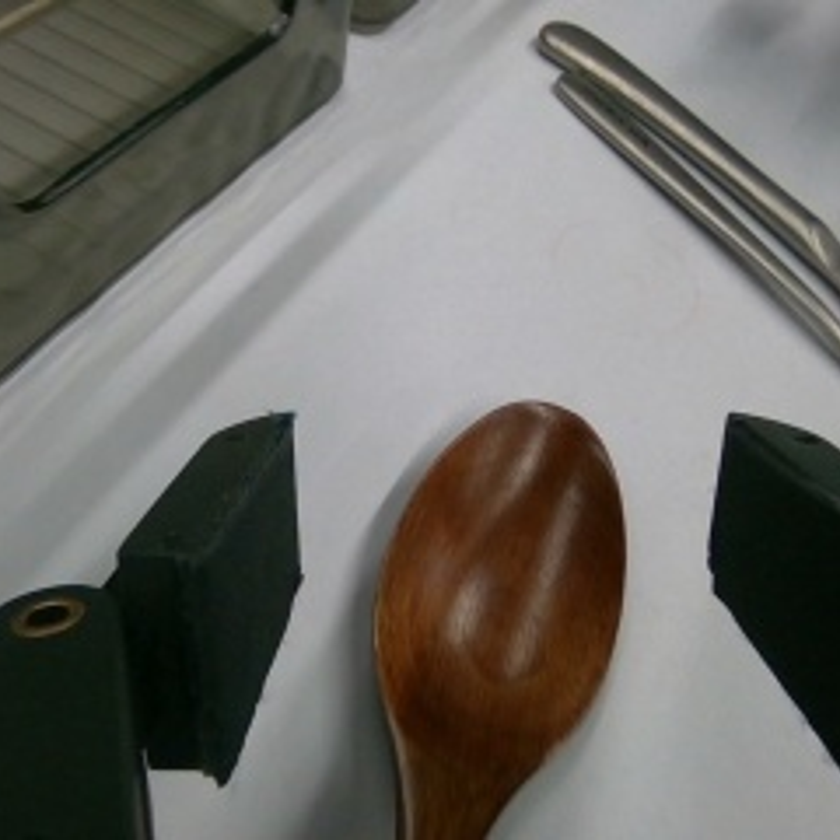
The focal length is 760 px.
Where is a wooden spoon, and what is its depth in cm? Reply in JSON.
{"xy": [502, 596], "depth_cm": 12.3}
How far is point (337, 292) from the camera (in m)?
0.17
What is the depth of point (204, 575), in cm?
6.5
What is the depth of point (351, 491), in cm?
14.7
